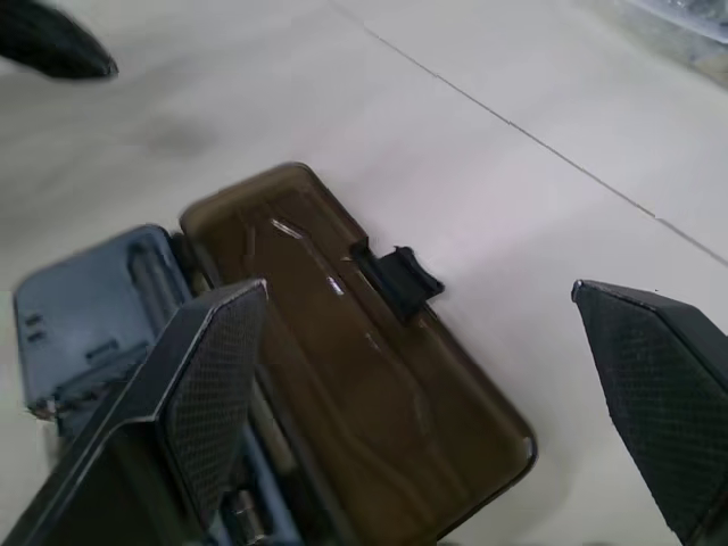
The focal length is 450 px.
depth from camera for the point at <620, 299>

8 centimeters

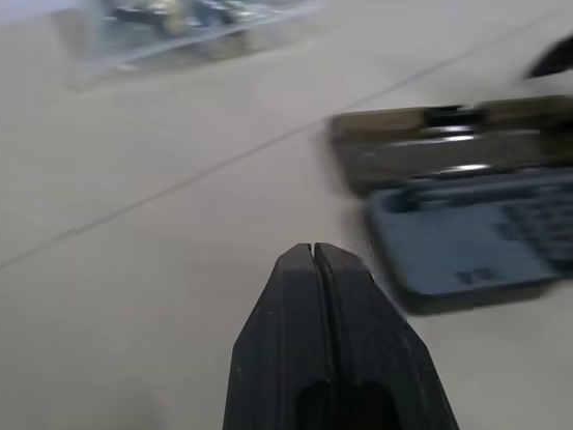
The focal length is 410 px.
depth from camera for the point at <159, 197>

25 centimeters

